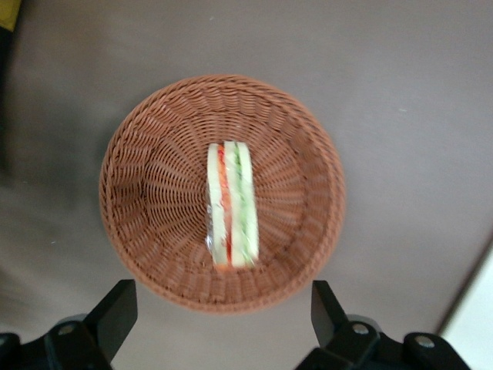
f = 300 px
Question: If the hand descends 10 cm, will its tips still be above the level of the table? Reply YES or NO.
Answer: YES

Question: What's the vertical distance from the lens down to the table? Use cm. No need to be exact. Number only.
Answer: 40

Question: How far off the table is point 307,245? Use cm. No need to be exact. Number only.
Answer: 4

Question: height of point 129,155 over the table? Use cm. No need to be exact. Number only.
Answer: 3

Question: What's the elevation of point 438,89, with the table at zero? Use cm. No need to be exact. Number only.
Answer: 0

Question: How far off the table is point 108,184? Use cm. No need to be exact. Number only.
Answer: 5

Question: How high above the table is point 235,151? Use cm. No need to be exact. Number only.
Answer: 4

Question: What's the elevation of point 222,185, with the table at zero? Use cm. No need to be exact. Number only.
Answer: 7

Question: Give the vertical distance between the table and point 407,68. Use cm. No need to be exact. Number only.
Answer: 0

